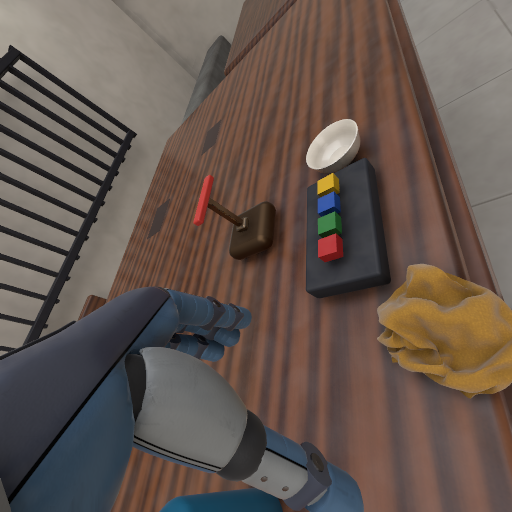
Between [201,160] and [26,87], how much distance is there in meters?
2.407

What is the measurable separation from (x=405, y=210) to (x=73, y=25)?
403.7cm

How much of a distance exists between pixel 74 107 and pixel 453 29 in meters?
2.844

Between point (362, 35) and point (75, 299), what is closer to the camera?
point (362, 35)

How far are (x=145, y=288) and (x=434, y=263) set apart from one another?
1.190 ft

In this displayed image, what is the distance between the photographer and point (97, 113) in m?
2.840

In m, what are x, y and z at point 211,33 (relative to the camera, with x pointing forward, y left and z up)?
(3.763, 0.597, 2.987)

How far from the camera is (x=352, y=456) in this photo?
1.080 feet

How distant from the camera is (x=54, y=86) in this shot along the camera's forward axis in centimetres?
260.4

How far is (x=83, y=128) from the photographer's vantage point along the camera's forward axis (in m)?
2.691

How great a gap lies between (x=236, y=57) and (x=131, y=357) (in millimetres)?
3085

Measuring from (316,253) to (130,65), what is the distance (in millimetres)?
3978

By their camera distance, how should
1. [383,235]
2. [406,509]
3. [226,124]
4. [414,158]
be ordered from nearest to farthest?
1. [406,509]
2. [383,235]
3. [414,158]
4. [226,124]

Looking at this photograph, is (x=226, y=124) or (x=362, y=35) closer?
(x=362, y=35)

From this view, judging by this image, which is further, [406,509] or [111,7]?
[111,7]

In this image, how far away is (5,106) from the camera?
2105mm

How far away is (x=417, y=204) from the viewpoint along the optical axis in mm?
403

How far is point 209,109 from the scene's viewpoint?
1417 millimetres

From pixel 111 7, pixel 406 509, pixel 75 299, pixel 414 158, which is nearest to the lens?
pixel 406 509

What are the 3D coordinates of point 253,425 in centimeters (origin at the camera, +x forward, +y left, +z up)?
(8.6, 0.1, -5.2)

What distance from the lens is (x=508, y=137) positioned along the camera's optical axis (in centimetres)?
107.3

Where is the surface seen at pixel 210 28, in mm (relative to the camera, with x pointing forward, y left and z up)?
(3715, 603, 3014)

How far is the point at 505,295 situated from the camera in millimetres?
884
